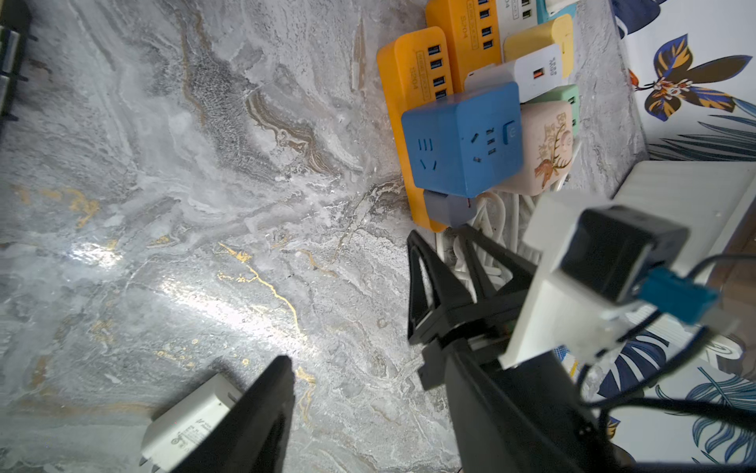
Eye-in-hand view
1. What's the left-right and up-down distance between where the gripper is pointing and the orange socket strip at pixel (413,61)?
right by 3.2 centimeters; up by 10.0 centimeters
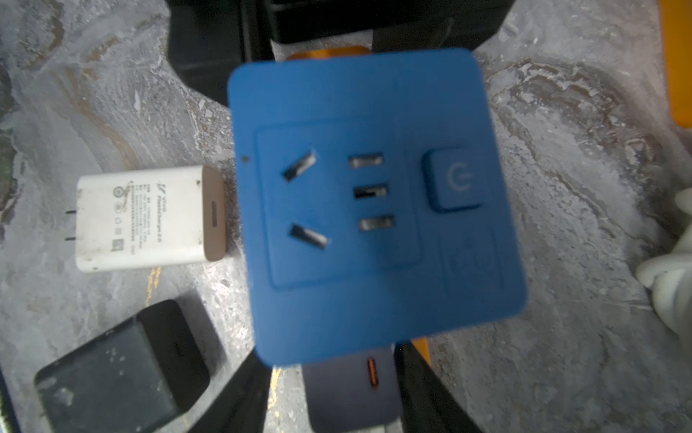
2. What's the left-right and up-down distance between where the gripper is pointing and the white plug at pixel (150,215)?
left by 8.6 centimeters; up by 3.8 centimeters
